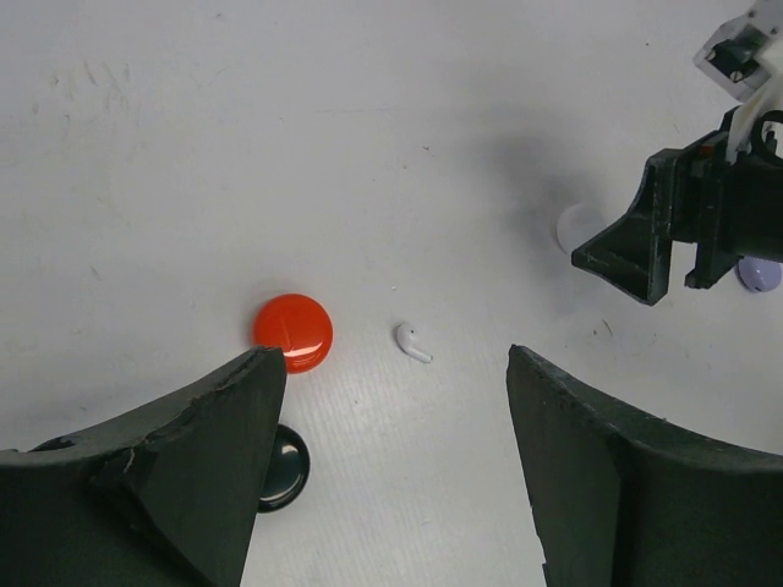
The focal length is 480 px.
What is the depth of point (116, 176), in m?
0.29
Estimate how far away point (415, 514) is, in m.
0.31
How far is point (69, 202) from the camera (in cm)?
27.3
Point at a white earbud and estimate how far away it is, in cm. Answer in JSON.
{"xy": [406, 333], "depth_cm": 32.8}
